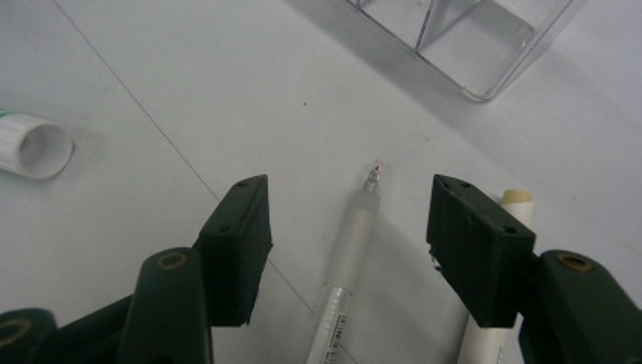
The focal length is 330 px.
the pen seen at (349, 251) z distance from camera ... 0.127 m.
pixel (408, 111) depth from viewpoint ... 0.155 m.
pixel (620, 208) depth (from camera) ... 0.137 m.
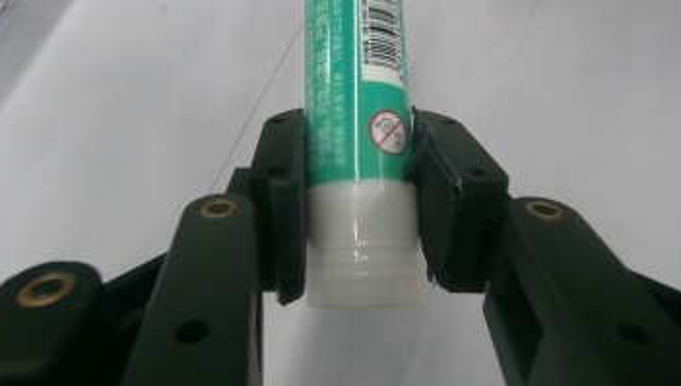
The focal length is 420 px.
pixel (447, 105) z distance from camera ... 0.176 m.
pixel (641, 51) depth from viewpoint ... 0.188 m.
pixel (63, 74) depth (from camera) ... 0.172 m.
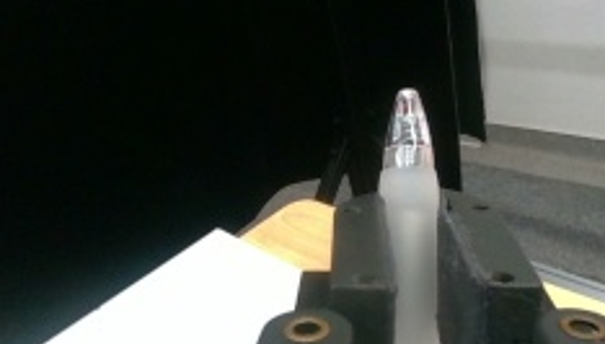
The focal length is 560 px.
the frosted pen seen at (409, 236) z distance from camera ... 0.094 m.
pixel (583, 86) depth from viewpoint ... 1.504 m.
pixel (513, 148) depth (from camera) ... 1.758 m.
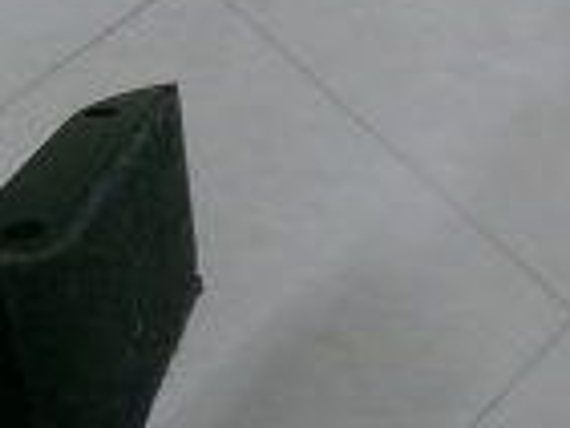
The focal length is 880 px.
pixel (171, 119) z distance from camera ... 0.107 m.
pixel (341, 163) depth from viewpoint ... 0.148 m.
pixel (147, 62) depth (from camera) ... 0.159 m.
